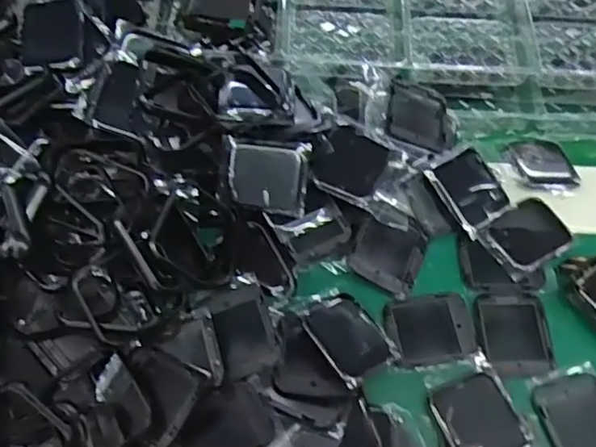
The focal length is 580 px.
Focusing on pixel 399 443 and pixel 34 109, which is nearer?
pixel 399 443

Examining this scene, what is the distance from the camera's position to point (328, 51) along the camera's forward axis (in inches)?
13.04

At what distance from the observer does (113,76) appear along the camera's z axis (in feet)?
0.945

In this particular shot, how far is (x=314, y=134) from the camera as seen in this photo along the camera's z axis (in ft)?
0.918

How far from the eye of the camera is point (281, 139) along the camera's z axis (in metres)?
0.275

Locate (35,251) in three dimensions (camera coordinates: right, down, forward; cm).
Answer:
(-11.5, 1.2, 25.4)

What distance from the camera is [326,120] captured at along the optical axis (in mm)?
282

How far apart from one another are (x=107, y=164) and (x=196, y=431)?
0.125 m

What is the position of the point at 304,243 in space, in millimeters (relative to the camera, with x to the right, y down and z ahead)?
(3, 9, 278)

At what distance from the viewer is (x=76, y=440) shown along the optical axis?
21.4 cm

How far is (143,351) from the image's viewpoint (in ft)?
0.814

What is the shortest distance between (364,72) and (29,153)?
0.587 ft

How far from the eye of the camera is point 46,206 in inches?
10.05

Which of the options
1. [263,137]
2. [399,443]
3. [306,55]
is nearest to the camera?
[399,443]

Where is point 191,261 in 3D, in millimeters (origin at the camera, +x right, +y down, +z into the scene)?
(-49, 17, 270)

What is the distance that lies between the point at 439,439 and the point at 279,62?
8.12 inches

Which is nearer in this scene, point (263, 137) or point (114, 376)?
point (114, 376)

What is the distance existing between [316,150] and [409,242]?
63mm

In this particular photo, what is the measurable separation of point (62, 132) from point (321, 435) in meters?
0.191

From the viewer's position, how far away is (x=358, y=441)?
0.767ft

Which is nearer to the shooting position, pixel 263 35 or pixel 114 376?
pixel 114 376

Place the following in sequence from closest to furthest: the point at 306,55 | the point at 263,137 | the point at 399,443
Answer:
the point at 399,443 < the point at 263,137 < the point at 306,55

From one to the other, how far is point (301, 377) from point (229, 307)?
0.045 meters
